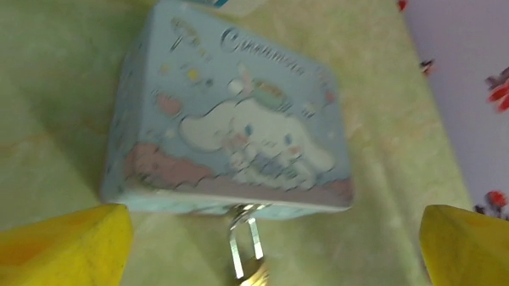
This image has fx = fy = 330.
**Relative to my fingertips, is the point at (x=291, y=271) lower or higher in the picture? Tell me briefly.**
The point at (x=291, y=271) is lower in the picture.

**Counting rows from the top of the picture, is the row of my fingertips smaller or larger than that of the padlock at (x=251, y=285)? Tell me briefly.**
The row number is smaller for the fingertips.

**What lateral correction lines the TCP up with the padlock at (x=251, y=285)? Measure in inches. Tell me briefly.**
Just about 0.7 inches left.

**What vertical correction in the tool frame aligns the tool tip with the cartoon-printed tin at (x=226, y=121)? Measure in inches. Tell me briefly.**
Shift 1.8 inches down.

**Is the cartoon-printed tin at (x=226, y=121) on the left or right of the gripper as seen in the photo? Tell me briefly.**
That's left.

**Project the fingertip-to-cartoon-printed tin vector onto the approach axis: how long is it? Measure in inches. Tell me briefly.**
Approximately 4.3 inches.

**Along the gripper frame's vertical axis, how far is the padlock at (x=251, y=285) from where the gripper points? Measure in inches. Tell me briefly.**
Shift 6.4 inches down.

